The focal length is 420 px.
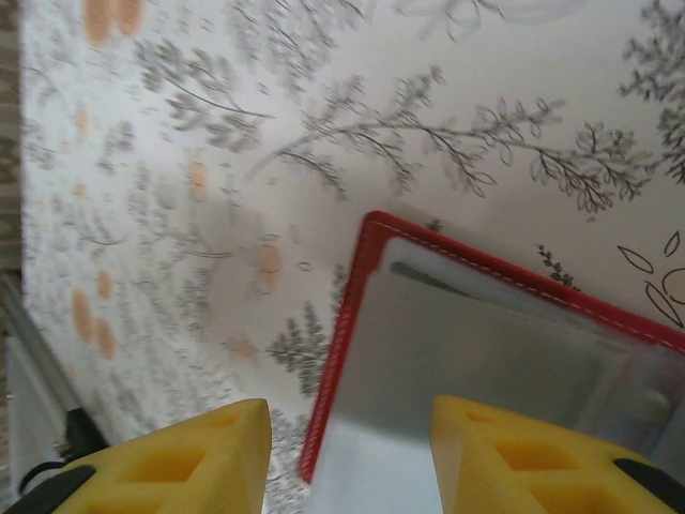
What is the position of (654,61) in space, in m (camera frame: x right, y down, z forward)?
(0.061, -0.038, 0.081)

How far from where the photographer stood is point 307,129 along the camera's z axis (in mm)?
142

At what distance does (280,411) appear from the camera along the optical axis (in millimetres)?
167

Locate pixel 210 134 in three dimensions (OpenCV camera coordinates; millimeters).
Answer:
(-58, -52, 178)

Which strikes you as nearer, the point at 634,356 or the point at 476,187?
the point at 634,356

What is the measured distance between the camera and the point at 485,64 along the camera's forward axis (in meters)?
0.10

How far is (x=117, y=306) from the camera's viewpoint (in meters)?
0.26

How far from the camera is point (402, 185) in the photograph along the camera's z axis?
0.12 meters

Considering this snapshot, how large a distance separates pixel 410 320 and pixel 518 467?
0.05 m

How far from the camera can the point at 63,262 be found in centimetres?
31.9

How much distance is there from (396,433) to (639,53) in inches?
4.39

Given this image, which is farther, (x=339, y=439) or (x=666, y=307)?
(x=339, y=439)

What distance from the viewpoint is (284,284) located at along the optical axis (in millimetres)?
158

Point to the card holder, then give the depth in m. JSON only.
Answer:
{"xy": [340, 331], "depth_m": 0.141}

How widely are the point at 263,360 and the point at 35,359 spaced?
1.136ft

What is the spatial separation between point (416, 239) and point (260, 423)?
63 millimetres

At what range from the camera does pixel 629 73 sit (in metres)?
0.08

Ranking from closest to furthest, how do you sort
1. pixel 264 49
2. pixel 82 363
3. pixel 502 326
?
1. pixel 502 326
2. pixel 264 49
3. pixel 82 363
